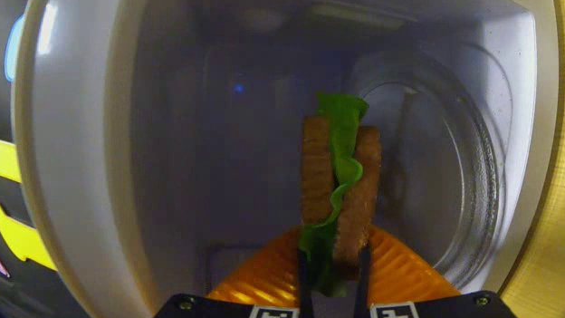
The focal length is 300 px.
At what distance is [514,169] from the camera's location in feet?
0.397

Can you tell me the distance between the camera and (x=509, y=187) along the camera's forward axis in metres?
0.125

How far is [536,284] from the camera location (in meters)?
0.130

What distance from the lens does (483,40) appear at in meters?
0.124

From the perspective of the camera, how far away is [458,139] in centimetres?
15.5

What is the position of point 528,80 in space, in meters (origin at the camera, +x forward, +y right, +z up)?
(0.104, 0.127, 0.040)

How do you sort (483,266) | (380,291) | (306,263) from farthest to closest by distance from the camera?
(483,266), (306,263), (380,291)

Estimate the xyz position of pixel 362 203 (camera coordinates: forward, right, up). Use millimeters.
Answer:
(114, 32, -21)

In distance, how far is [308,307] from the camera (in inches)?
3.06

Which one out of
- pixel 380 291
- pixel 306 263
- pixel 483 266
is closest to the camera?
pixel 380 291

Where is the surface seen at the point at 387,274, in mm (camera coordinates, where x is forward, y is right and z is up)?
(93, 36, -50)

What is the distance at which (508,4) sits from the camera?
3.38 inches

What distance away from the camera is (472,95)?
141 mm

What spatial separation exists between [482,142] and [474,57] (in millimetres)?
59

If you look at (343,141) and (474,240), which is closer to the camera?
(343,141)

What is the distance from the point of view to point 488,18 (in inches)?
4.33

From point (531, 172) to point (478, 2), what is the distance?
0.109 meters

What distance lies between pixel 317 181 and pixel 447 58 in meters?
0.128

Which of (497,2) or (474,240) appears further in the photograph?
(474,240)

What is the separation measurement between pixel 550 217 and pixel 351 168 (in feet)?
0.505

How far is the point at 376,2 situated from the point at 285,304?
0.157 metres

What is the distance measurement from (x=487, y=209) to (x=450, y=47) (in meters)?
0.119
